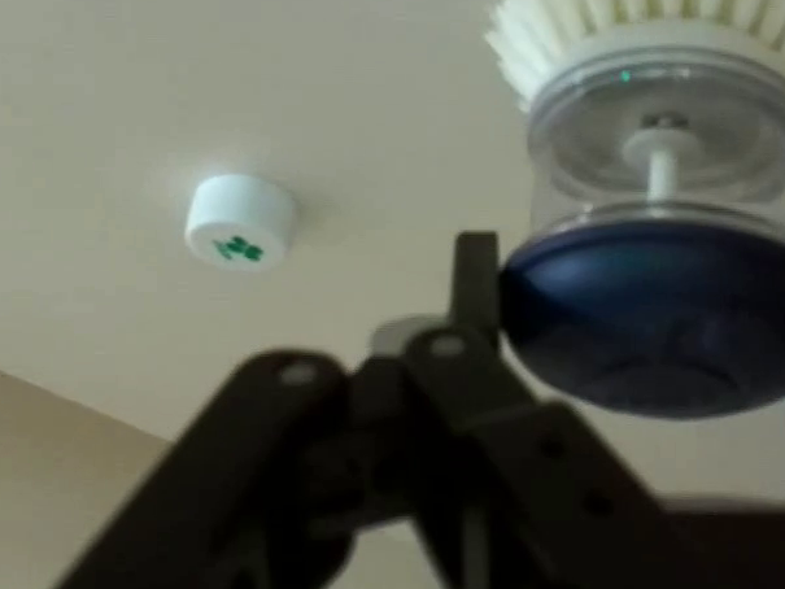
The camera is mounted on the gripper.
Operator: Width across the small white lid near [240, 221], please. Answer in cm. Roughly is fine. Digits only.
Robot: 3
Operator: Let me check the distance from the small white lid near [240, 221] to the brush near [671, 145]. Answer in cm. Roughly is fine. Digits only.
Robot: 15
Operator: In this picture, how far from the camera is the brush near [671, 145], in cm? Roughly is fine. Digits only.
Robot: 16
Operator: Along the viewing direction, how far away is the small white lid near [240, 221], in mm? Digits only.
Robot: 272
